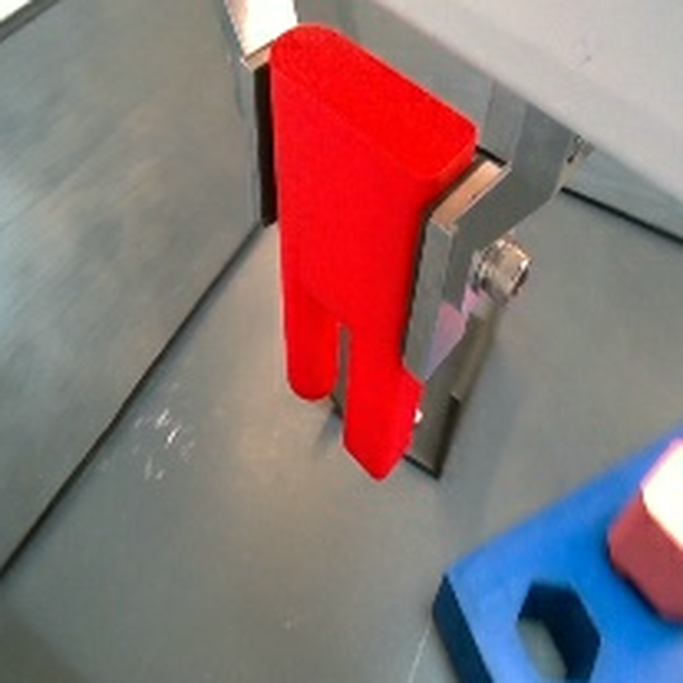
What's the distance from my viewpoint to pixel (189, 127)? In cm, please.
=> Depth: 44.7 cm.
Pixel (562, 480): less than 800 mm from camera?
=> yes
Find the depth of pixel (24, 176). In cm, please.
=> Around 35.9 cm.
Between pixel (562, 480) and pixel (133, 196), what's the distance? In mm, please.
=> I get 362 mm.
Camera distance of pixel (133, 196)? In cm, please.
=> 40.7 cm.
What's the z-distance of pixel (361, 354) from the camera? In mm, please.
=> Close to 150 mm.
